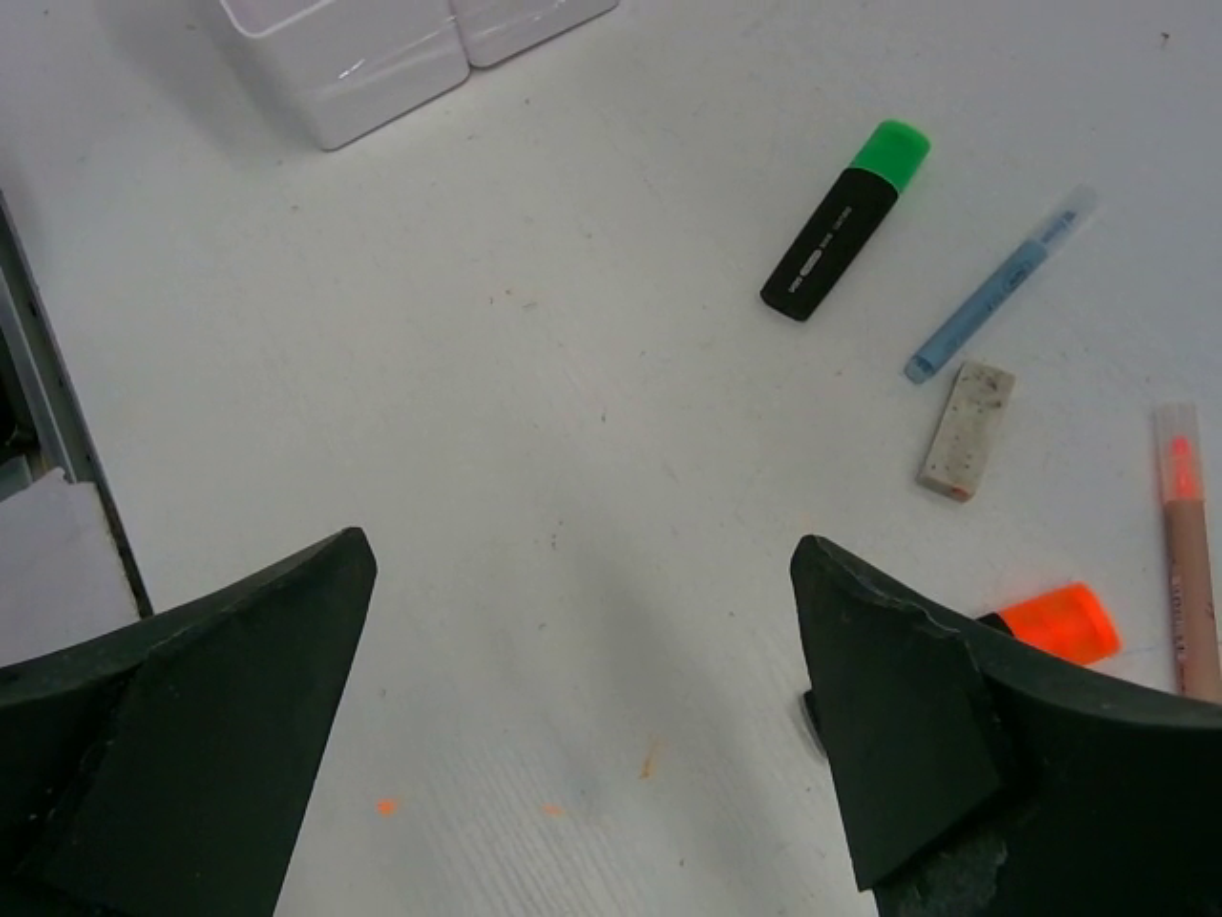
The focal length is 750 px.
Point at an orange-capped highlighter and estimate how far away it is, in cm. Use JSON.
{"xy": [1062, 621], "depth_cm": 25.1}
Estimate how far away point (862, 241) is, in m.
0.322
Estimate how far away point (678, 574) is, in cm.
28.8
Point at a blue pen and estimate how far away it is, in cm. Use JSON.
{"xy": [1079, 201], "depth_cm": 32.5}
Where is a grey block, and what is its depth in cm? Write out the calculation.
Location: (957, 459)
Endpoints: (940, 420), (992, 440)
Span in the image = √((992 - 940)² + (440 - 420)²) = 56 px
Real span ≈ 2.0 cm
Distance from the camera = focal length × real span / span in the image = 750 × 2.0 / 56 = 26.8 cm
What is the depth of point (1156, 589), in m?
0.265
